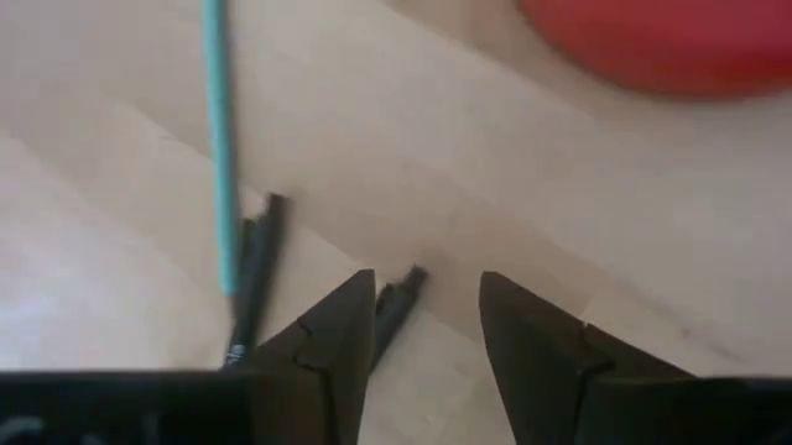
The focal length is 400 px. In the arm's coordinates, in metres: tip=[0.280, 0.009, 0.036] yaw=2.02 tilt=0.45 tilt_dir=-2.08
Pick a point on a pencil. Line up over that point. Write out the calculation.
Pencil: pixel (222, 136)
Spot straight below the gripper: (454, 269)
Error right in the picture ≈ -0.101 m
Error up in the picture ≈ 0.055 m
Picture right, in the arm's axes = (cos(yaw), sin(yaw)) = (cos(2.02), sin(2.02)) = (-0.434, 0.901)
Picture up, in the arm's axes = (-sin(yaw), cos(yaw)) = (-0.901, -0.434)
Move = error right · picture right + error up · picture up = -0.101 · (-0.434, 0.901) + 0.055 · (-0.901, -0.434) = (-0.006, -0.115) m
Target = tip + move = (0.280, 0.009) + (-0.006, -0.115) = (0.274, -0.106) m
Distance to move = √((-0.006)² + (-0.115)²) = 0.115 m
Lined up before the move (within 0.02 m)? 0.115 ≥ 0.02, so no
